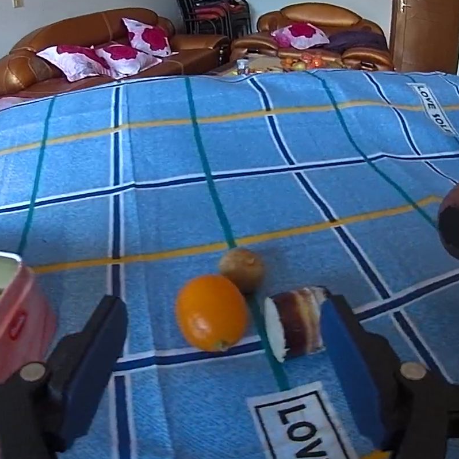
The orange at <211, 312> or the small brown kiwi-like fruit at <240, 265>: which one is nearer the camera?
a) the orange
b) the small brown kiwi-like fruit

a

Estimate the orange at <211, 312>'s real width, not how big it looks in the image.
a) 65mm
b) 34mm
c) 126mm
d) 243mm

b

